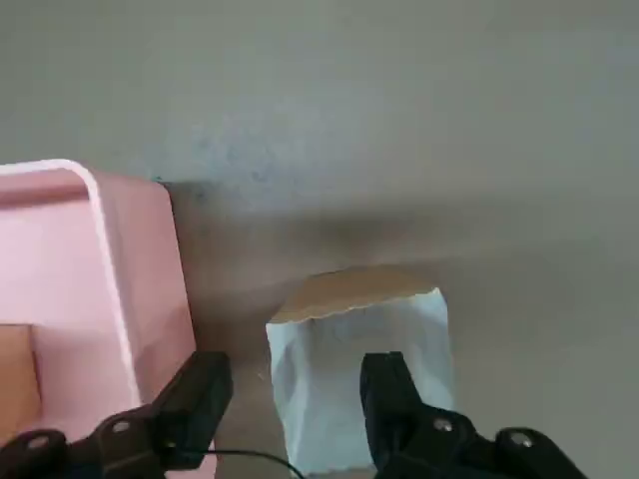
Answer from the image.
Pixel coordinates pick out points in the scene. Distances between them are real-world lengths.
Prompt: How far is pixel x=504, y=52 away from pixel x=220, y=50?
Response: 18.3 cm.

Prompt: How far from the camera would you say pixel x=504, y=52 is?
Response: 24.7 cm.

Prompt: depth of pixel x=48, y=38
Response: 24.2 cm.

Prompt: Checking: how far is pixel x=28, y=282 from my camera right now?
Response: 26.6 cm.

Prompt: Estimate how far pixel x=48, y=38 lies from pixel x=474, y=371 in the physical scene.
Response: 36.4 cm.

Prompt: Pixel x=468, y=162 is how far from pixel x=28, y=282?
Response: 31.3 cm.

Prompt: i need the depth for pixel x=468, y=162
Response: 25.8 cm.

